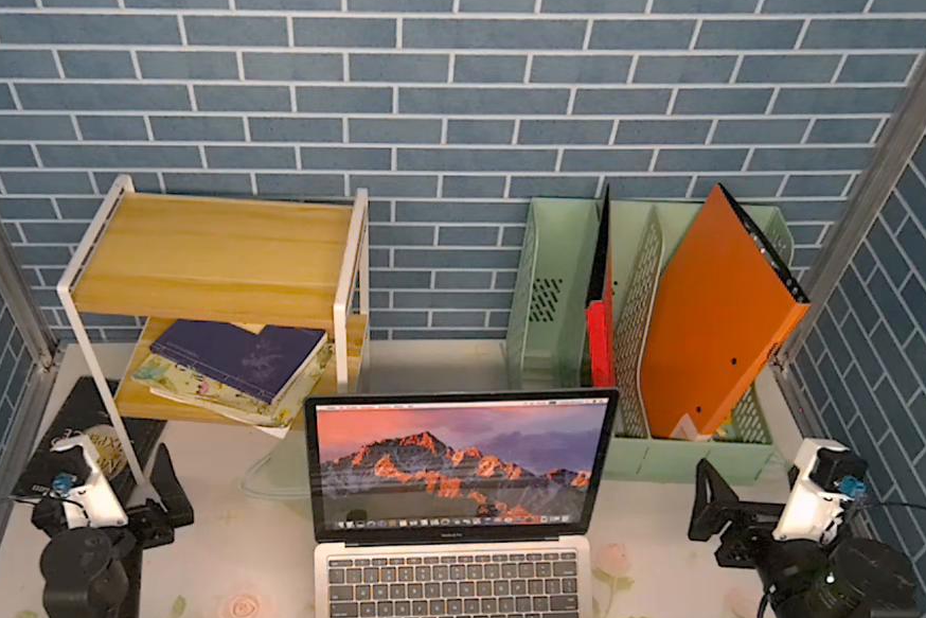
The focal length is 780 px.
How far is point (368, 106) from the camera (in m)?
0.954
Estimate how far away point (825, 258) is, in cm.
112.5
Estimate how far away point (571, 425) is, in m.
0.762
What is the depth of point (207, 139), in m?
0.997
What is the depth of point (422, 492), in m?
0.813
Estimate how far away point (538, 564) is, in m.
0.861
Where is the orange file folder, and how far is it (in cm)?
(735, 317), 86.3 cm
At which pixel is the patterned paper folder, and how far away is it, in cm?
(647, 258), 106.0 cm
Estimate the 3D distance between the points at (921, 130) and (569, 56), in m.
0.454
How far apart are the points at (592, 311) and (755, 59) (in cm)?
36.9
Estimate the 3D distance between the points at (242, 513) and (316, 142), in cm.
49.4
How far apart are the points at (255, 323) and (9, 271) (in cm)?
41.0
